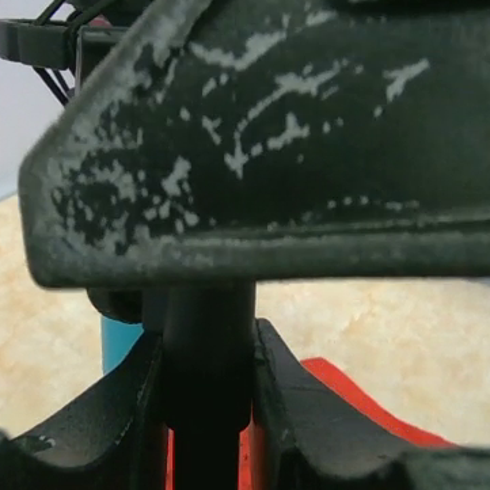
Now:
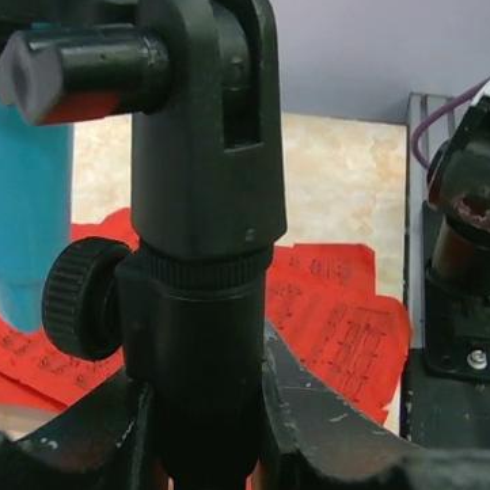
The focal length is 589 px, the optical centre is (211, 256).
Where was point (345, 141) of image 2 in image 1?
out of view
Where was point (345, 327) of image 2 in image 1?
out of view
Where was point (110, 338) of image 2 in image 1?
on the gripper
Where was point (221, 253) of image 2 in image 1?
moved
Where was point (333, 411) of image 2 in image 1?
on the gripper
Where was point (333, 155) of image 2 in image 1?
out of view
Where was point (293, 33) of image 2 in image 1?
out of view
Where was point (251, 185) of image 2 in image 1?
moved
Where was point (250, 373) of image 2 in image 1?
on the gripper
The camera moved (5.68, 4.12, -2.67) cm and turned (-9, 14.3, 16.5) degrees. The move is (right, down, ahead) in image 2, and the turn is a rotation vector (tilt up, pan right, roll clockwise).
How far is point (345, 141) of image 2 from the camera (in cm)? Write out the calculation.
Match in image 1: out of view, so can't triangulate
Depth by eye: about 64.4 cm
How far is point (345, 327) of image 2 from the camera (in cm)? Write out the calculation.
Match in image 1: out of view, so can't triangulate
Depth by eye: about 45.0 cm
